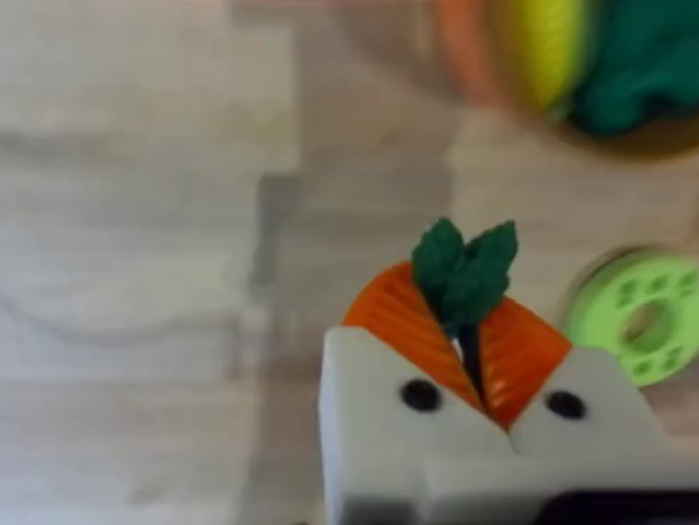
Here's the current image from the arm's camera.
Hey, which is nearer the camera, the point at (200,197) or the bucket @ (602,88)? The bucket @ (602,88).
ok so the point at (683,219) and the point at (10,339), which one is further away from the camera in this shot The point at (683,219).
From where this photo was taken, how far away is the point at (453,99)? 11 inches.
